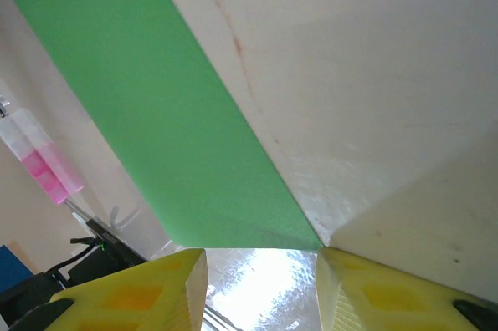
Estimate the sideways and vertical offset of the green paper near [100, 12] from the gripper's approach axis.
Left 1.9 inches, then up 2.5 inches.
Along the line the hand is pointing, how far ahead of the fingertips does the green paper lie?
1.4 inches.
